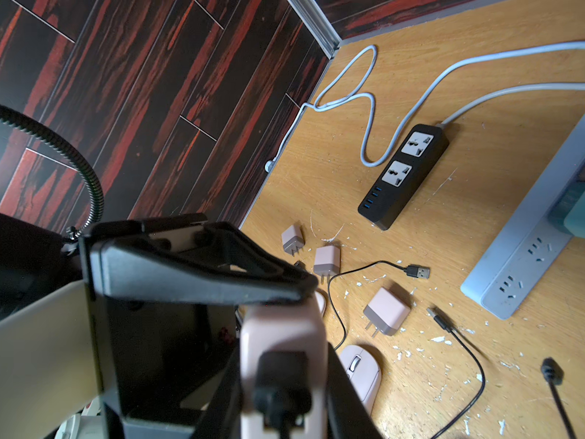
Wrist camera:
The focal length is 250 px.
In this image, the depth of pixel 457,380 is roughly 28cm.
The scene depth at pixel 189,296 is 9cm.
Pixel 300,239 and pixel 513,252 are 32cm apart.
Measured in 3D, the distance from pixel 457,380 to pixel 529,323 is 9cm.
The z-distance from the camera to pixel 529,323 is 26cm.
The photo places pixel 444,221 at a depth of 35cm.
